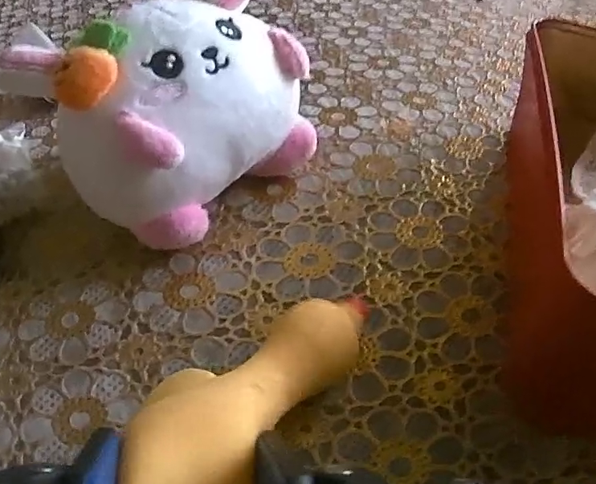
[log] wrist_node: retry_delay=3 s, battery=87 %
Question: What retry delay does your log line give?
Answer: The log line gives a retry delay of 3 s.

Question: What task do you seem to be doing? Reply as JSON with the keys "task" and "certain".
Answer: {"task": "picking up or moving a yellow-tan object, possibly to put it in the red container", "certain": false}

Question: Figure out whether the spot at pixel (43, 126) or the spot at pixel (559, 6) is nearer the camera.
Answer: The spot at pixel (43, 126).

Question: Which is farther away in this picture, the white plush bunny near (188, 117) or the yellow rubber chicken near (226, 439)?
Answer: The white plush bunny.

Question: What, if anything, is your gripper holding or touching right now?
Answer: My gripper appears to be holding a smooth yellow-tan object with a small red tip.

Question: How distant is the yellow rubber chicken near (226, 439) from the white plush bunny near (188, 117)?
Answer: Approx. 4.8 in.

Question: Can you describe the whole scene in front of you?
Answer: A white plush toy with pink paws and an orange carrot-like decoration sits on a surface covered with a lacy, flower-patterned cloth. A red container with some pale, see-through material inside stands on the right. At the bottom, a yellow-tan object with a red tip sits between the dark edges of my gripper.

